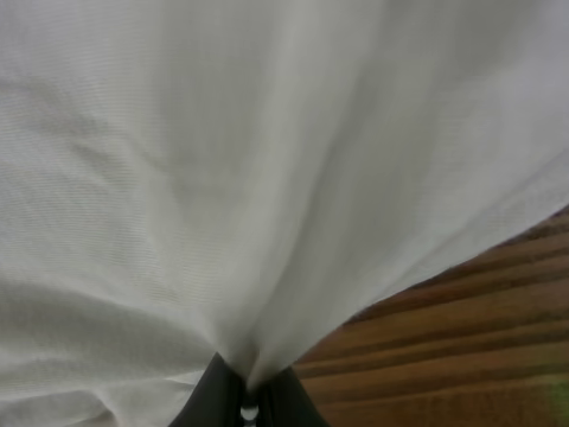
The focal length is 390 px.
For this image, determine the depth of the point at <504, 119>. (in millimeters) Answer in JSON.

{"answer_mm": 80}

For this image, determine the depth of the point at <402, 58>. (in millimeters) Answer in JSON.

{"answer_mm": 75}

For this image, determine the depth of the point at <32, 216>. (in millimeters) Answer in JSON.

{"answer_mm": 92}

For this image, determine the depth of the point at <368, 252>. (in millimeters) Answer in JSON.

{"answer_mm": 95}

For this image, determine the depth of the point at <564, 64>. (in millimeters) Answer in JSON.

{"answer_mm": 73}

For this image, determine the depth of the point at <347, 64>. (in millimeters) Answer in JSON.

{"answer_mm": 75}

